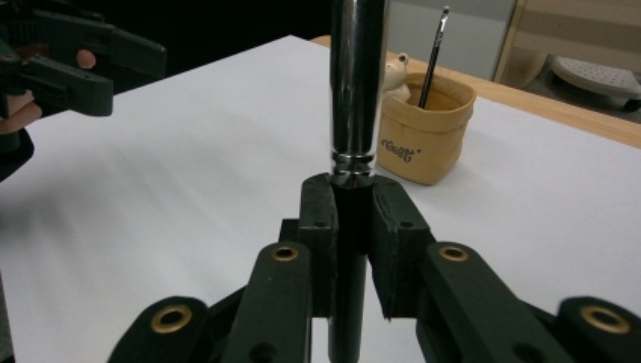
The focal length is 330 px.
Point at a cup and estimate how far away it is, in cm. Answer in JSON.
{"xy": [421, 133], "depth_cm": 26.7}
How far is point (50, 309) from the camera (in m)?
0.227
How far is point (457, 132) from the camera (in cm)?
27.0
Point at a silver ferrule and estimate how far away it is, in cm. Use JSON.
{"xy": [348, 102], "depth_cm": 7.3}
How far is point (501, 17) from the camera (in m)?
1.248
